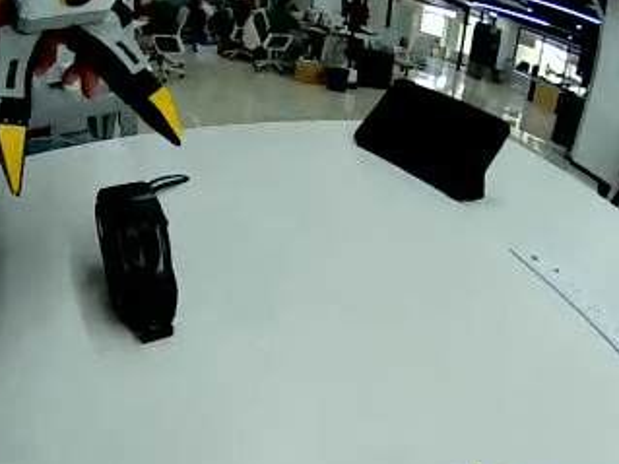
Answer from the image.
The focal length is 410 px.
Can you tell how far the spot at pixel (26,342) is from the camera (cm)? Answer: Approximately 23.3 cm.
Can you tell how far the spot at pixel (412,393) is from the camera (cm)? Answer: Approximately 26.9 cm.
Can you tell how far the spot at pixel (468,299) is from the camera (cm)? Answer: Approximately 37.7 cm.
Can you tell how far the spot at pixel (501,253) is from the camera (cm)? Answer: Approximately 47.3 cm.
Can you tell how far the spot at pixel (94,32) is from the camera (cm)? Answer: Approximately 24.2 cm.
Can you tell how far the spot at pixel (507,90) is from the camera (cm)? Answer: Approximately 536.1 cm.
